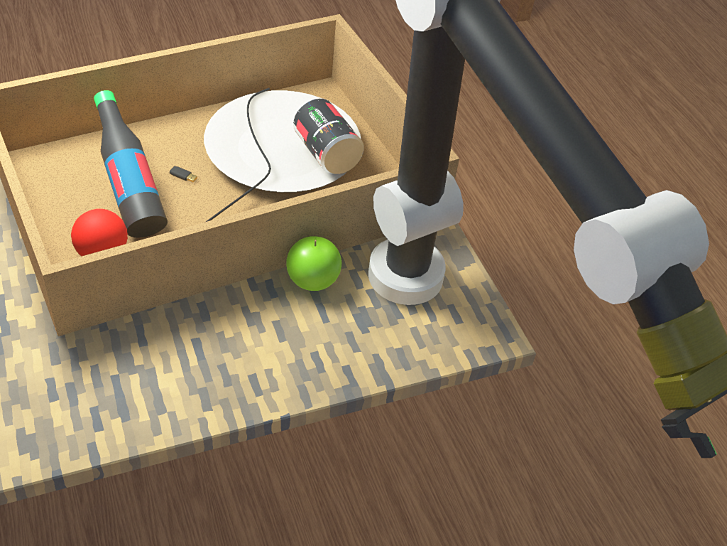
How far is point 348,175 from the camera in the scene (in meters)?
1.497

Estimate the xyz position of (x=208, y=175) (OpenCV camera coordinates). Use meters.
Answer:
(-0.243, -0.152, 1.468)

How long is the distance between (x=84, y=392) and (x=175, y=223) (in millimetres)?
315

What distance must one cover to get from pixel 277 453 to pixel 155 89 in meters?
0.790

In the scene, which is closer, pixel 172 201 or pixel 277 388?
pixel 277 388

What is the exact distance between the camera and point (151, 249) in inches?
47.42

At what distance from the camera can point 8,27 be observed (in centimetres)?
281.8

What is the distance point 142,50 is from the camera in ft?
9.181

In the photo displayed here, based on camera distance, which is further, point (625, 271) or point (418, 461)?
point (418, 461)

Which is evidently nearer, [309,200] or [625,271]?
[625,271]

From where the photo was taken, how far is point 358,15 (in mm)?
3022

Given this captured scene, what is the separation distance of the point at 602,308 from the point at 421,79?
131.1cm

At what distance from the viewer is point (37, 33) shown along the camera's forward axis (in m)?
2.812

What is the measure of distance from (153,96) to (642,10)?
2.200 metres

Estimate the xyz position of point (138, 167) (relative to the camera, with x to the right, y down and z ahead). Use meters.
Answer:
(-0.324, -0.152, 1.350)

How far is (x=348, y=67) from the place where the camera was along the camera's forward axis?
5.231 ft

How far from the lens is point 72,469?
110.9 cm
